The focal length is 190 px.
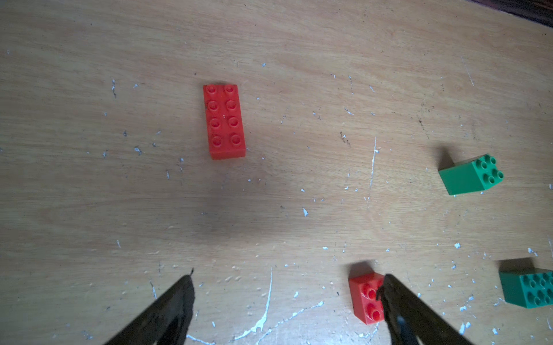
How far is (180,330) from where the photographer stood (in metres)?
0.084

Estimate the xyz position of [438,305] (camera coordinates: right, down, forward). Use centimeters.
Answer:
(16.9, 13.3, 21.0)

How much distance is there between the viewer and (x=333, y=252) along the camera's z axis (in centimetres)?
19.6

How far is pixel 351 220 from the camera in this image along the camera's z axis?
8.19 inches

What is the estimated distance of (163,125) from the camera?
18.6 centimetres

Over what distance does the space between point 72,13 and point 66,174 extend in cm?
15.1

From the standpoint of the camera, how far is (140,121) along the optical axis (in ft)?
0.596

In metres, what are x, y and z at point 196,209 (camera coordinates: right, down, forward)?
(-0.079, 0.030, 0.176)

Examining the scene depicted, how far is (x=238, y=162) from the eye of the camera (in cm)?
19.4

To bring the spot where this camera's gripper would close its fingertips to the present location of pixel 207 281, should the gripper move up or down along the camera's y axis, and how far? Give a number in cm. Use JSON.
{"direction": "down", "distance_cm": 3.6}

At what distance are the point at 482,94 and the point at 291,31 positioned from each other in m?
0.310

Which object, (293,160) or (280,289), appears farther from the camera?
(293,160)

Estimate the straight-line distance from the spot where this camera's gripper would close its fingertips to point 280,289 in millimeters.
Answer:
96

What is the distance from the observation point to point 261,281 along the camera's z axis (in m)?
0.176

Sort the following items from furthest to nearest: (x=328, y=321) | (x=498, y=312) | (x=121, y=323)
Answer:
(x=498, y=312), (x=328, y=321), (x=121, y=323)

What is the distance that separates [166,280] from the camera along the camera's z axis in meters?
0.160

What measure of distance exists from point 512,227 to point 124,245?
44.8 cm

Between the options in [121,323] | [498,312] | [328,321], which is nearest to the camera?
[121,323]

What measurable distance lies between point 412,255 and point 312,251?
11.8cm

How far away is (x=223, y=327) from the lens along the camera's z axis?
162mm

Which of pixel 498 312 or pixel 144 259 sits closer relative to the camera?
pixel 144 259

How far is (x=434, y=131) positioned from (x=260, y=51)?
248 mm

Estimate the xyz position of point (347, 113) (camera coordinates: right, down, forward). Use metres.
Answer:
(0.078, -0.071, 0.237)

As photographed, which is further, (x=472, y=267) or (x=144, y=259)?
(x=472, y=267)

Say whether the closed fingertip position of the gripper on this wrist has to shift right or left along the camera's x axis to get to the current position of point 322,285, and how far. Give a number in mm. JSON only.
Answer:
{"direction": "right", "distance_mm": 38}

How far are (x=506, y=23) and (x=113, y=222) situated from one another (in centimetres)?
66.8

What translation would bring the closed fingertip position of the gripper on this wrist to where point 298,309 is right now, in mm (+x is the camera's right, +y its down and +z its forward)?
(14, 66, 83)
